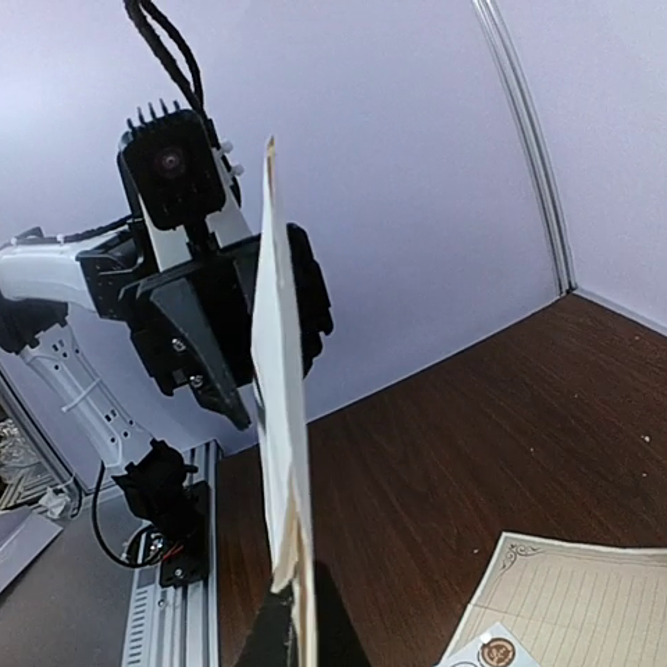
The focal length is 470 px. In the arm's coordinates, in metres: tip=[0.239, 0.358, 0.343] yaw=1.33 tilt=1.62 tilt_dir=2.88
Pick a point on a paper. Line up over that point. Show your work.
Paper: at (587, 605)
Spot straight below the gripper: below the picture
Gap right in the picture ≈ 0.141 m
Gap up in the picture ≈ 0.135 m
Picture right, in the arm's axes = (cos(yaw), sin(yaw)) = (cos(1.33), sin(1.33)) = (0.238, 0.971)
Picture up, in the arm's axes = (-sin(yaw), cos(yaw)) = (-0.971, 0.238)
Move = gap right · picture right + gap up · picture up = 0.141 · (0.238, 0.971) + 0.135 · (-0.971, 0.238) = (-0.098, 0.169) m
New position = tip + move = (0.239, 0.358) + (-0.098, 0.169) = (0.141, 0.527) m
Distance to move = √((-0.098)² + 0.169²) = 0.195 m
Lined up before moving (within 0.02 m)? 0.195 ≥ 0.02, so no
